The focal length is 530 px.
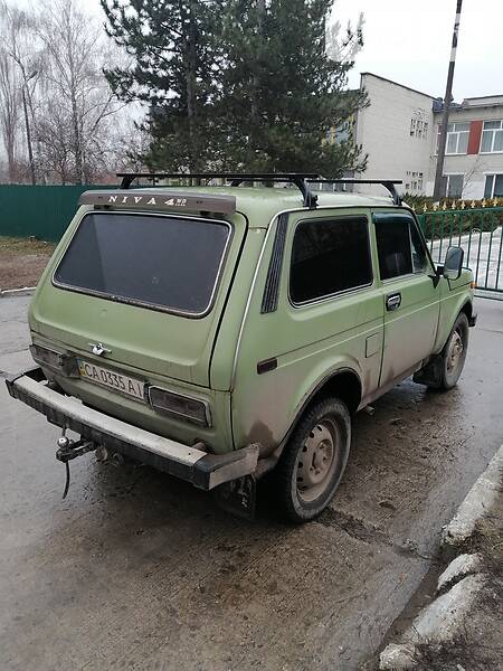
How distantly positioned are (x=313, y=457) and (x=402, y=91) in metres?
39.5

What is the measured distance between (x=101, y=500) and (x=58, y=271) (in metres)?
1.50

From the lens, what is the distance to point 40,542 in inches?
119

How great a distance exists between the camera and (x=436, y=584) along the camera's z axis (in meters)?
2.71

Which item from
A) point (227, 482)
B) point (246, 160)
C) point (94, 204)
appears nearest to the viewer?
point (227, 482)

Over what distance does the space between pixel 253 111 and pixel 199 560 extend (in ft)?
43.9

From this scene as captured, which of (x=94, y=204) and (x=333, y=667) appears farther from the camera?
(x=94, y=204)

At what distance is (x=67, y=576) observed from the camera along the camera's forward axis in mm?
2783

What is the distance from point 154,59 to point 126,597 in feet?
49.4

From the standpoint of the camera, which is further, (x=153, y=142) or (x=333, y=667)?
(x=153, y=142)

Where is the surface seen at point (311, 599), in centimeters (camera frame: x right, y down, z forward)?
(30, 132, 265)

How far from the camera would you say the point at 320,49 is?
14023 mm

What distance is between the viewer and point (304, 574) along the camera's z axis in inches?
111

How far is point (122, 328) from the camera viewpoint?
2.85 metres

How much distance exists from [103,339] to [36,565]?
1.26 m

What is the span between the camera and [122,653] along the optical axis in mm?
2330

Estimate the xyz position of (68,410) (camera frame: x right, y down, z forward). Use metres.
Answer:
(-1.01, 0.42, 2.93)

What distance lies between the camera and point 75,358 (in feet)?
10.2

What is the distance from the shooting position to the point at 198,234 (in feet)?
9.09

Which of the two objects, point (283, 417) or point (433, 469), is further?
point (433, 469)

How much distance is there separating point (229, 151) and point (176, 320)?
12201 millimetres

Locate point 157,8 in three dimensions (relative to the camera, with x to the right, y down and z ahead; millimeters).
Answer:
(-2496, -8640, 14055)

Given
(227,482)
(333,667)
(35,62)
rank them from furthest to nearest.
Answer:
1. (35,62)
2. (227,482)
3. (333,667)
